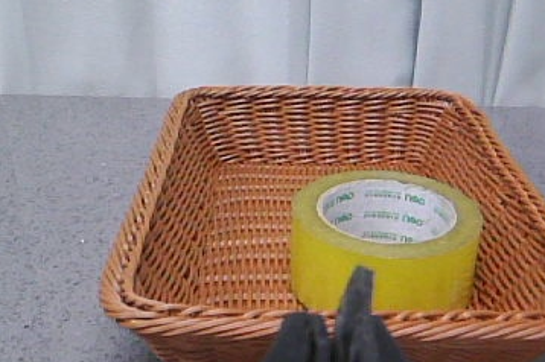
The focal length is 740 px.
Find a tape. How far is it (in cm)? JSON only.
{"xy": [408, 227], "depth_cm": 47.0}
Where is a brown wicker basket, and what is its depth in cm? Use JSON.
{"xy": [195, 277], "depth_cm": 45.2}
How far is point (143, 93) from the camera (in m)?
0.786
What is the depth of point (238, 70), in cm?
79.2
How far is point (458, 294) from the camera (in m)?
0.410
